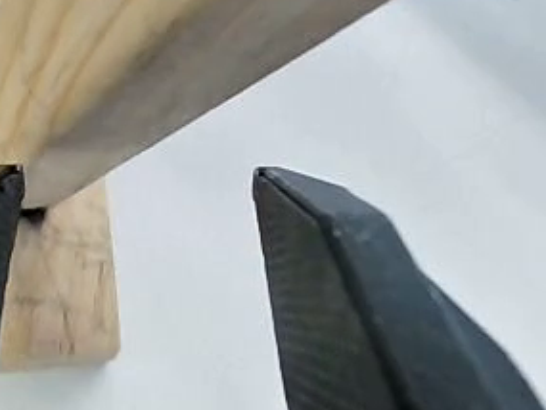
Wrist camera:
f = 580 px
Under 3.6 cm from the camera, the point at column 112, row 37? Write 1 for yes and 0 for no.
0
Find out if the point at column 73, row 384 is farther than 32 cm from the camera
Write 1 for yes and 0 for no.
0
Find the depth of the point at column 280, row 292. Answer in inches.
3.4
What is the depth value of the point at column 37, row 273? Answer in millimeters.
136
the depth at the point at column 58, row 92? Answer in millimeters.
81
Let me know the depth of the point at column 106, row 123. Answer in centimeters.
8.2
